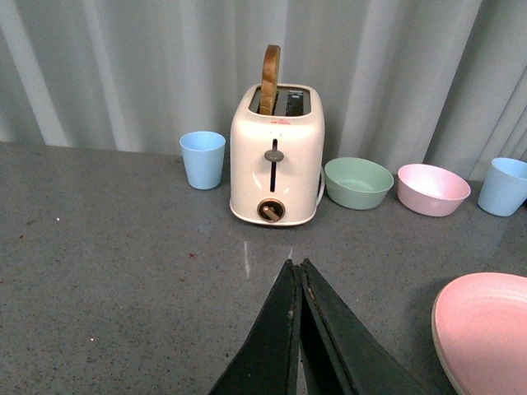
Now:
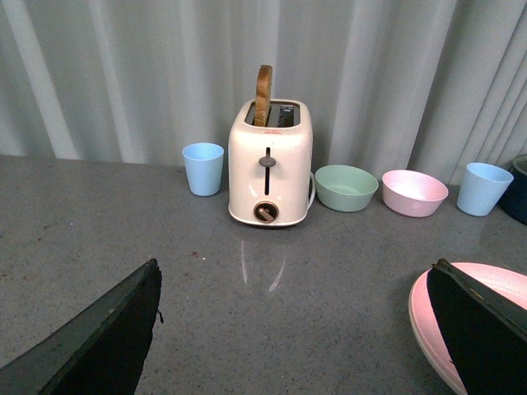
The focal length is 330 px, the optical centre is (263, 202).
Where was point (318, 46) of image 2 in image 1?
[331, 25]
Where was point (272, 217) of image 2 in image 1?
[278, 216]
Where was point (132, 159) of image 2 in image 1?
[127, 147]
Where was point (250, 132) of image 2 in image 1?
[255, 121]
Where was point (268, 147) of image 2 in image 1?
[274, 139]
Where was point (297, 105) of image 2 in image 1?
[307, 91]
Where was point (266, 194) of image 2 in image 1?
[272, 191]
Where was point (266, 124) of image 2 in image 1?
[272, 112]
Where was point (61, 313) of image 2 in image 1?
[40, 324]
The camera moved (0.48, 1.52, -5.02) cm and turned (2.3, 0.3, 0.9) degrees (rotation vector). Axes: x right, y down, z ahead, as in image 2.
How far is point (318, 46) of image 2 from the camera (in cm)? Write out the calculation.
Same point in image 1: (331, 25)
Lens distortion: small
Corrected for the turn = (331, 25) rotated by (-2.3, -0.3, -0.9) degrees = (325, 41)
Disparity in x = 325 - 318 = 7 px, too small to triangulate
Depth by eye ≈ 62.5 cm
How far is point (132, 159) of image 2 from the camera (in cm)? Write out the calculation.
Same point in image 1: (127, 147)
Lens distortion: small
Corrected for the turn = (127, 147) rotated by (-2.3, -0.3, -0.9) degrees = (125, 163)
Disparity in x = 125 - 132 = -7 px, too small to triangulate
Depth by eye ≈ 75.1 cm
